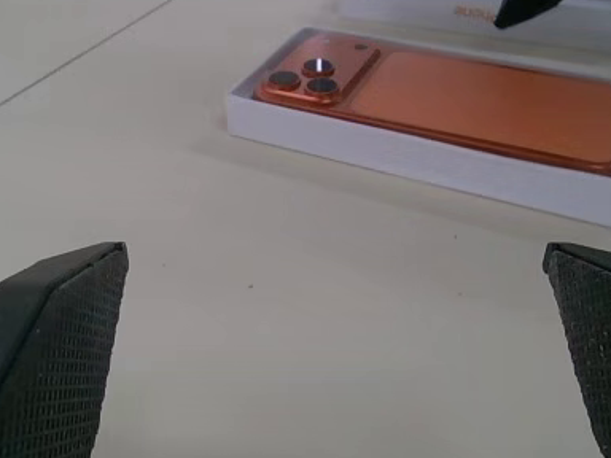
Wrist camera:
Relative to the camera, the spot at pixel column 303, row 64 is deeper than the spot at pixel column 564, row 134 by 4.0 centimetres.
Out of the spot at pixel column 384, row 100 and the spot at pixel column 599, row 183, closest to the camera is the spot at pixel column 599, row 183.
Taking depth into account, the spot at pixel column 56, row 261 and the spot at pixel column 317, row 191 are 17.4 centimetres apart.
